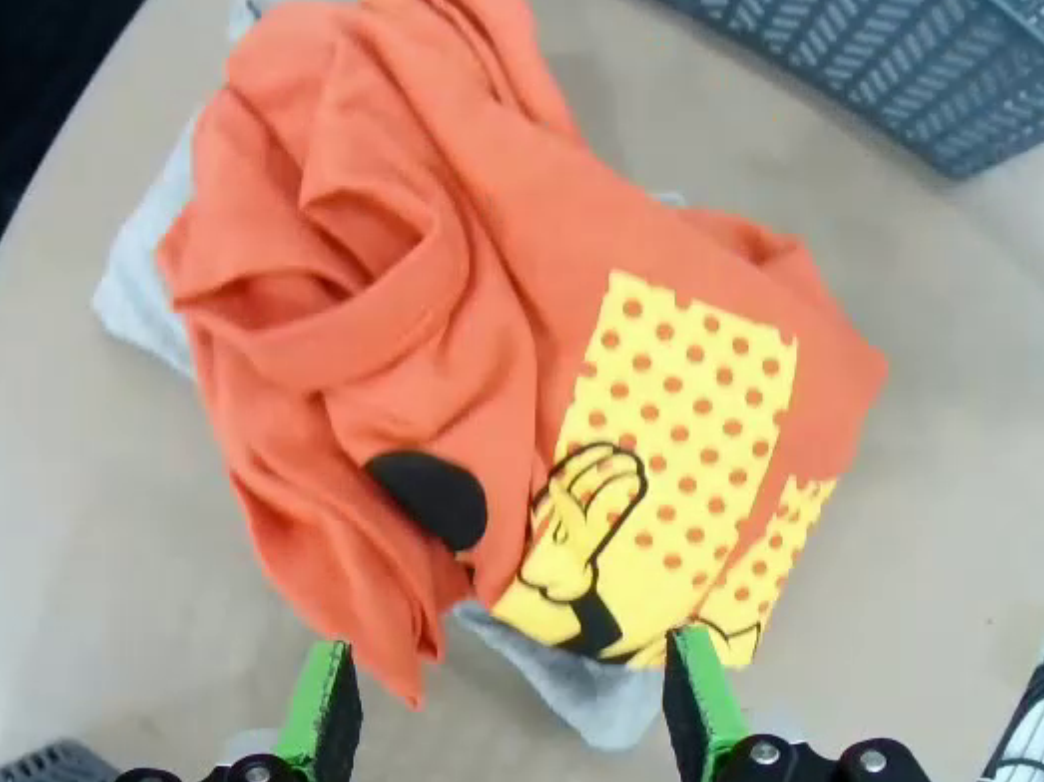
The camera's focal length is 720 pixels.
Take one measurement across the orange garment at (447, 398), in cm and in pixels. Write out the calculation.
Actual size ≈ 18.4 cm
Endpoints: (272, 578), (645, 195)
Apparent size = sqrt((645 - 272)^2 + (578 - 195)^2) = 535 px
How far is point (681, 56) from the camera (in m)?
0.307
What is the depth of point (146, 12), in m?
0.305
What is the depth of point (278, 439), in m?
0.241
